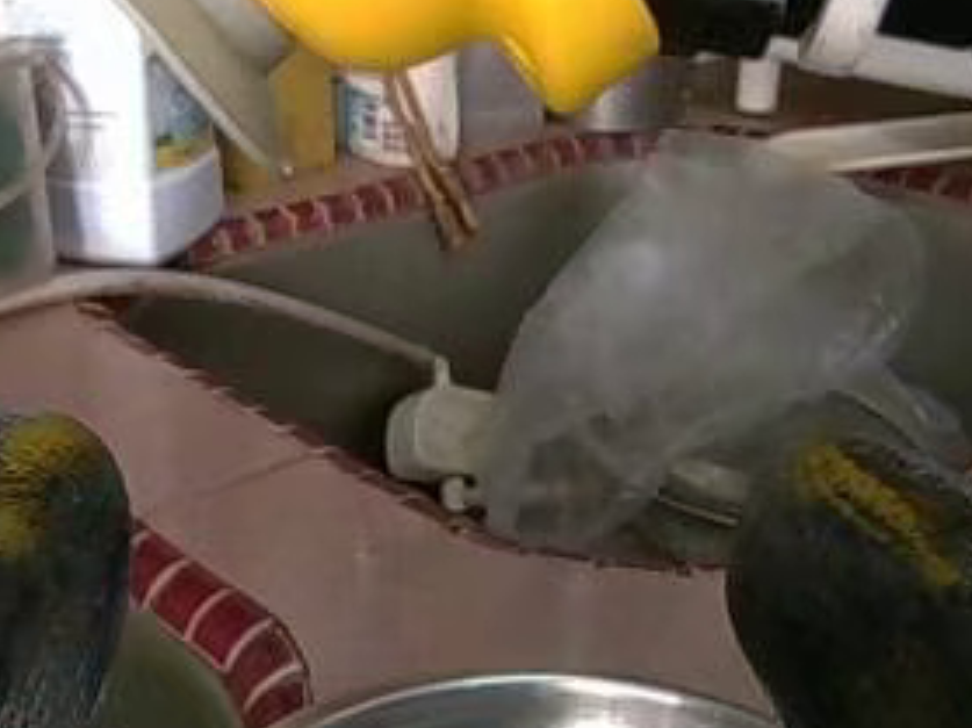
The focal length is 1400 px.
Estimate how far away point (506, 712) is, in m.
0.28
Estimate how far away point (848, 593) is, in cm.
8.6
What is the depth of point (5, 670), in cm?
7.2
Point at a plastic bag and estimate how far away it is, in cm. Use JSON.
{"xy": [747, 287], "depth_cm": 68.2}
